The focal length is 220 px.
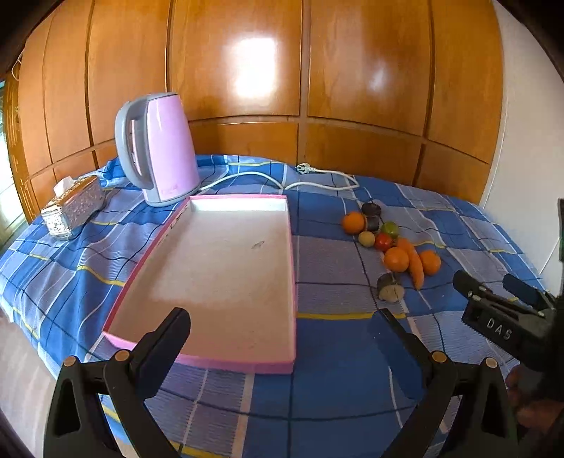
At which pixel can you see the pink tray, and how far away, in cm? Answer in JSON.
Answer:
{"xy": [225, 268], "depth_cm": 26.8}

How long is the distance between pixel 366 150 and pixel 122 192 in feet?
2.318

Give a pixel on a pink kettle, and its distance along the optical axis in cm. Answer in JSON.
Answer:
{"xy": [160, 147], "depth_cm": 34.3}

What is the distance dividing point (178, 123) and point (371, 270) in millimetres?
436

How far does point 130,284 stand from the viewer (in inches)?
8.09

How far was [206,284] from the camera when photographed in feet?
0.800

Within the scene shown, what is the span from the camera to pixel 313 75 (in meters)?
0.426

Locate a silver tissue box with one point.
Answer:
[72, 208]

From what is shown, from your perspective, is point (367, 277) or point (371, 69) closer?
point (367, 277)

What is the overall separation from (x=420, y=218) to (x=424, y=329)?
0.309m

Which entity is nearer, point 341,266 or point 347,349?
point 347,349

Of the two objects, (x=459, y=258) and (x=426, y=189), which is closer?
(x=459, y=258)

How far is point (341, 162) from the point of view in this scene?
1.877 feet

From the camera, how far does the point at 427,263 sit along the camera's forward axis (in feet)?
0.874

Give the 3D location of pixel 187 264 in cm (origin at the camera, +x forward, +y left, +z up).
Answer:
(27.0, 12.3, -2.6)

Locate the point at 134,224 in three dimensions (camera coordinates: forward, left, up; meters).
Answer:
(0.353, 0.283, 0.039)

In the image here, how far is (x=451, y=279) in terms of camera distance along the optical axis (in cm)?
26.0

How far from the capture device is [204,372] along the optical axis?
163 millimetres

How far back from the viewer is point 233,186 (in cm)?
46.0

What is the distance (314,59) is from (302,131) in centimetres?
21.5
